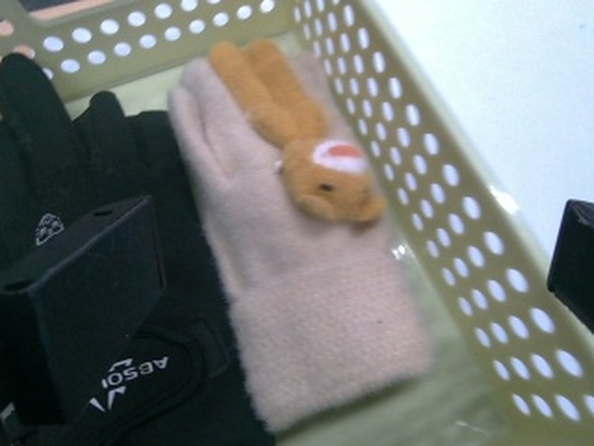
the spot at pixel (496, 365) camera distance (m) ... 0.17
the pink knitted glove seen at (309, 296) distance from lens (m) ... 0.16
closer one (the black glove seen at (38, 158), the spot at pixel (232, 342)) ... spot at pixel (232, 342)
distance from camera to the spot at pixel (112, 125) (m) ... 0.21
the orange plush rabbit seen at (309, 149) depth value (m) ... 0.17
